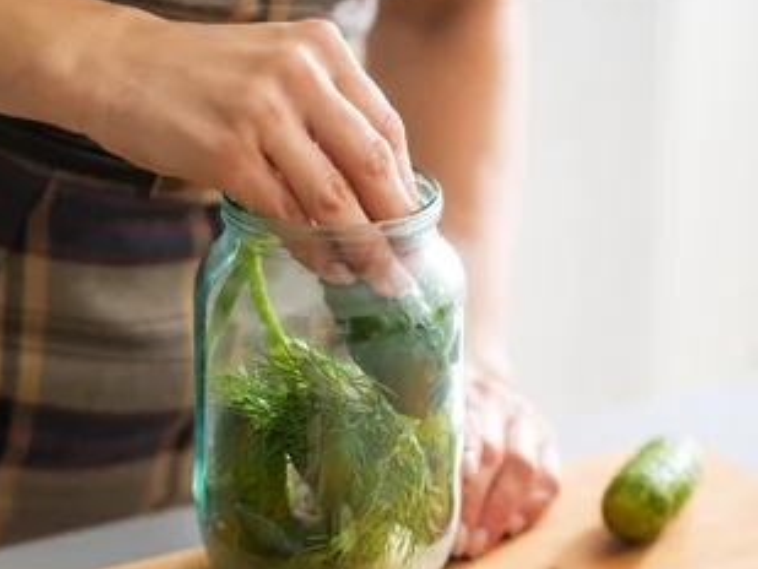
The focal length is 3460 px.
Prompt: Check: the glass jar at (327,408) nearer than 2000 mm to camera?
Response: yes

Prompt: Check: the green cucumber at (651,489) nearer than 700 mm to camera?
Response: no

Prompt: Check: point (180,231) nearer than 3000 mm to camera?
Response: yes

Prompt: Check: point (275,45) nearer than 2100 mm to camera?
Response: yes

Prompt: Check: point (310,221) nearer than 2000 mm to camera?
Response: yes

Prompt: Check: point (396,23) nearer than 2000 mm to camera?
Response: yes

